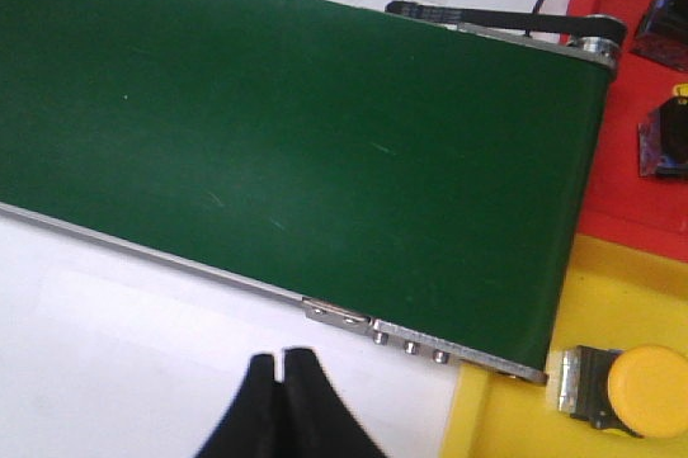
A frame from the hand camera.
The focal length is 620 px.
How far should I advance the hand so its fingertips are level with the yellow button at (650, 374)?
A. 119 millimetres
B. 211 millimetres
A. 119 millimetres
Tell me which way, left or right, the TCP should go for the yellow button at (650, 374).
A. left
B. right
B. right
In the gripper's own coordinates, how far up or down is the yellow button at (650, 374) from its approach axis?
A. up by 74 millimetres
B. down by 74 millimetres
B. down by 74 millimetres
